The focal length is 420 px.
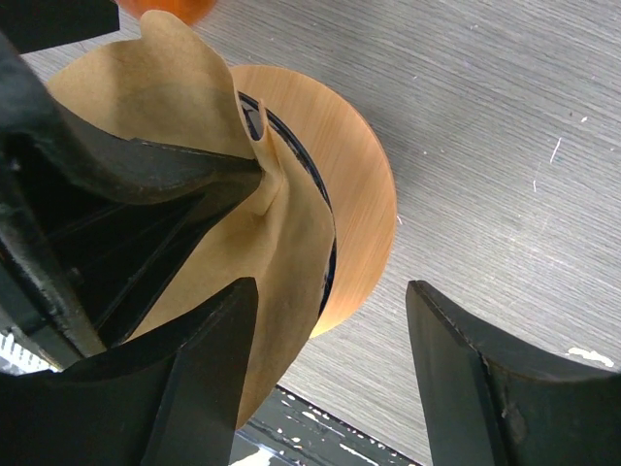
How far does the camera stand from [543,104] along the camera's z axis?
0.874 ft

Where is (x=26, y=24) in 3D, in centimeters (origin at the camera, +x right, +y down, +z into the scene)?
(-10.0, -7.4, 15.5)

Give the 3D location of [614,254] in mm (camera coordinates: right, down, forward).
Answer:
(208, 15, 272)

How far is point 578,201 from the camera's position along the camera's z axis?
272 mm

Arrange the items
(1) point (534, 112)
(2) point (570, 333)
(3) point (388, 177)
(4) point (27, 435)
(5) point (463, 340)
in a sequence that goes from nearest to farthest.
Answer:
(4) point (27, 435), (5) point (463, 340), (3) point (388, 177), (1) point (534, 112), (2) point (570, 333)

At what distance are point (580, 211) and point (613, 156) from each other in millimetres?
40

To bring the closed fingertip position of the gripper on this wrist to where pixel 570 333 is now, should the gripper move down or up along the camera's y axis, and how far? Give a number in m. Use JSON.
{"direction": "down", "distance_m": 0.053}

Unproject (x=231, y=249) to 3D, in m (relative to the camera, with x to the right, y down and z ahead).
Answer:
(-0.032, 0.007, 0.173)

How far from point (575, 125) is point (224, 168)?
0.247m

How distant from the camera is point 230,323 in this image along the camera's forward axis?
0.115m

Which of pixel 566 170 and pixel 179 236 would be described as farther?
pixel 566 170

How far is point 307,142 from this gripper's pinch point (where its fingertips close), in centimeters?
6.0

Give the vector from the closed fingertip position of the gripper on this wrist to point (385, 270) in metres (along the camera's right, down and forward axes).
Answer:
(0.051, 0.009, 0.168)

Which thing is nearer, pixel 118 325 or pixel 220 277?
pixel 118 325

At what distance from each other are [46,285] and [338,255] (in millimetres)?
116

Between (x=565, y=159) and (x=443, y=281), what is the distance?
0.383ft

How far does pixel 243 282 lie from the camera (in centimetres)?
14.0

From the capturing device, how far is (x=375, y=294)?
324 millimetres

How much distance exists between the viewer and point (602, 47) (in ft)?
0.824

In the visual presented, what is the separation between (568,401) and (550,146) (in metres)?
0.272

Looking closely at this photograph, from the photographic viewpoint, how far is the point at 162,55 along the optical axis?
4.98 inches

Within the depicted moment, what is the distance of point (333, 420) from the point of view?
0.355 metres

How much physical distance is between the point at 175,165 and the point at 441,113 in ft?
0.748

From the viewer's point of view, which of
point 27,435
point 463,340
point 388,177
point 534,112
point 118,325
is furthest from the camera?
point 534,112

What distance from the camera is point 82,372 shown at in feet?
0.229

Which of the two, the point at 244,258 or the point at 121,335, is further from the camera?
the point at 244,258

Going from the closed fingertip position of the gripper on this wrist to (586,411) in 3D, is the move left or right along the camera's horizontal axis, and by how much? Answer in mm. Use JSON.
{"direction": "right", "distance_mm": 25}
